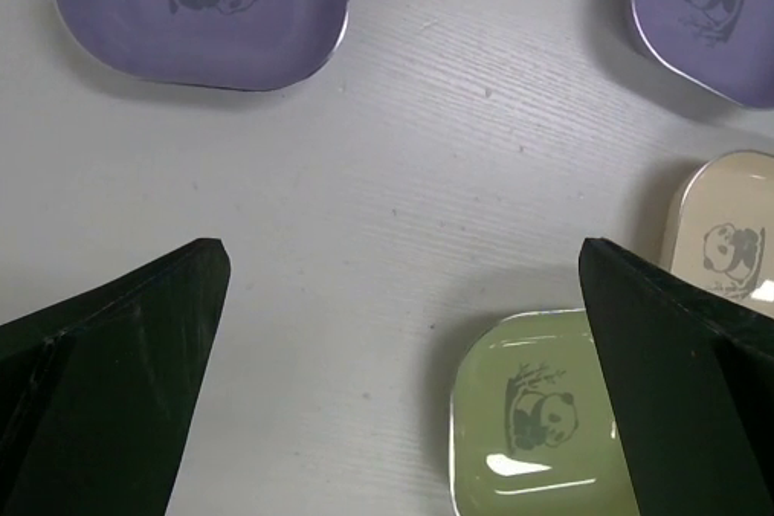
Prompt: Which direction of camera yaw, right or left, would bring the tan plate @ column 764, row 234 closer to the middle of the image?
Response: Right

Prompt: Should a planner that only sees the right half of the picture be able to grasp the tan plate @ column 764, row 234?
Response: Yes

